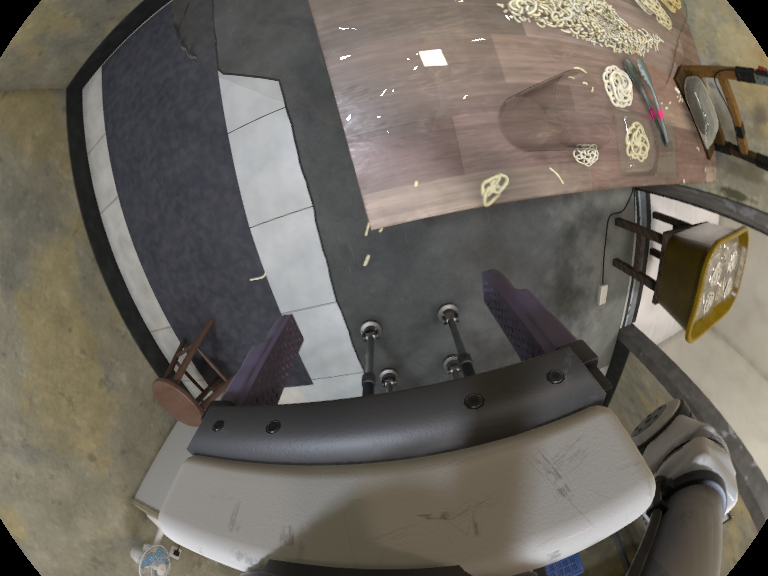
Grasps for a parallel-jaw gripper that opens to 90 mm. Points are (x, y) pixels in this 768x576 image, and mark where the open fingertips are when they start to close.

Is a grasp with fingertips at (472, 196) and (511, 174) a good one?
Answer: Yes

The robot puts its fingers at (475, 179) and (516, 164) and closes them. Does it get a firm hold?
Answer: No

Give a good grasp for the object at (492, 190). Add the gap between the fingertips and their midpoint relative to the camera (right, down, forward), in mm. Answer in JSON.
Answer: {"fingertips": [[485, 171], [500, 207]], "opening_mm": 65, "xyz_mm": [178, -160, 394]}

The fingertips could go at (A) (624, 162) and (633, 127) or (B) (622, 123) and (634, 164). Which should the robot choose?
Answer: B

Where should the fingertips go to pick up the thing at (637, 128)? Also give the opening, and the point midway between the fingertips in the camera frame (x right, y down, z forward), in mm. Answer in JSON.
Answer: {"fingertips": [[629, 120], [635, 162]], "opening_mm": 90, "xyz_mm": [512, -300, 325]}

